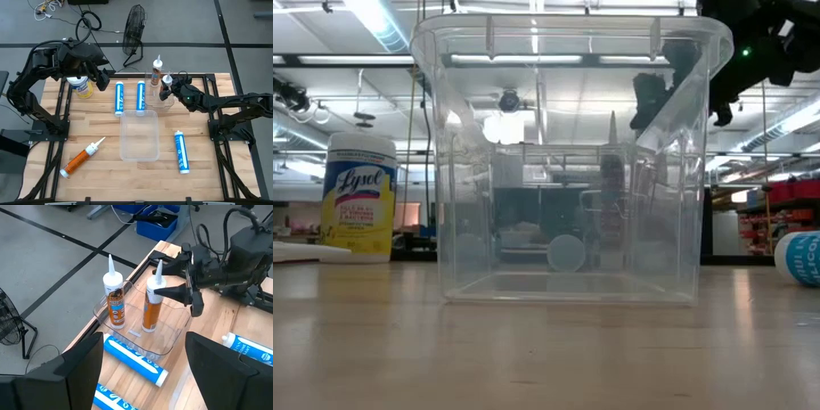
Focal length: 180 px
Could you check if the spot at (5, 256) is closer to the camera than 0.9 m?
No.

Which is further off, the spot at (37, 366) or the spot at (270, 254)?
The spot at (37, 366).

how far away is the spot at (128, 373) from the camera in this shot
A rough figure will do.
0.5 m.

Is the spot at (74, 225) farther from the camera than the spot at (263, 284), or is it the other way around?
The spot at (74, 225).

How far from the camera would you say the spot at (209, 217) is? A rough figure will do.
2.8 m.

